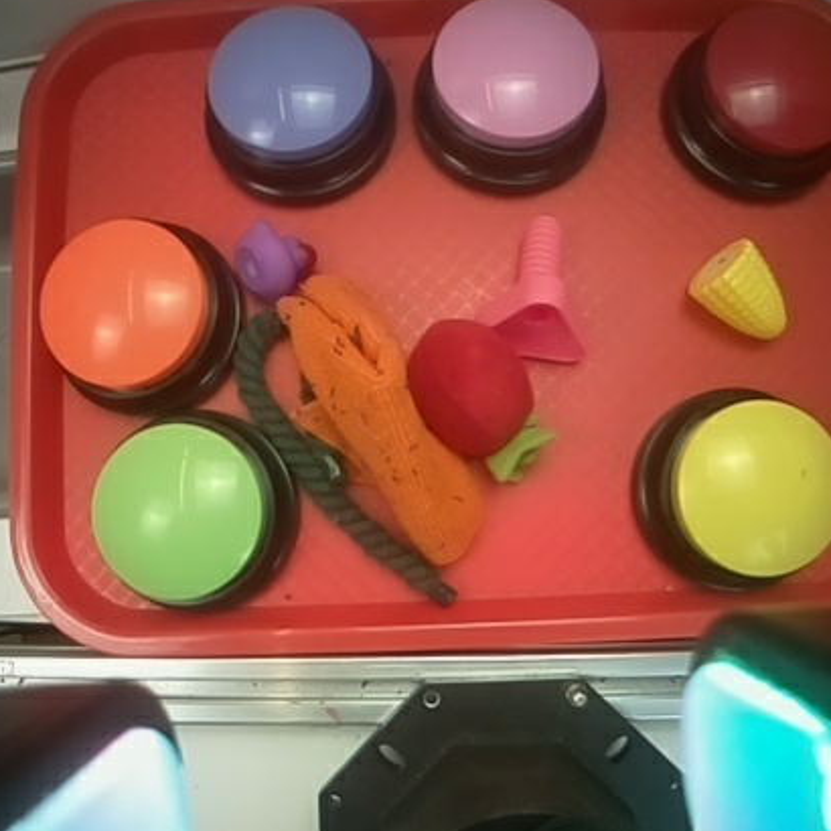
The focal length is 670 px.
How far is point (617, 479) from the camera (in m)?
0.299
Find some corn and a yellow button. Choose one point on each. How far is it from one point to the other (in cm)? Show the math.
Corn: pixel (740, 290), depth ≈ 27.4 cm
Yellow button: pixel (759, 485), depth ≈ 26.0 cm
Gap in the image plane ≈ 8.1 cm
Depth gap = 27.4 - 26.0 = 1.4 cm
Total distance = √(gap in the image plane² + depth gap²) = √(8.1² + 1.4²) = 8.2 cm
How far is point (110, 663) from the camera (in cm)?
30.8
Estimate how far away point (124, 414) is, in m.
0.311
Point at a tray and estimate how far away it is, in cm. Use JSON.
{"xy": [617, 230], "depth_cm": 30.3}
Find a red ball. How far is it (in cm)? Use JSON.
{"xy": [469, 386], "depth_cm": 26.3}
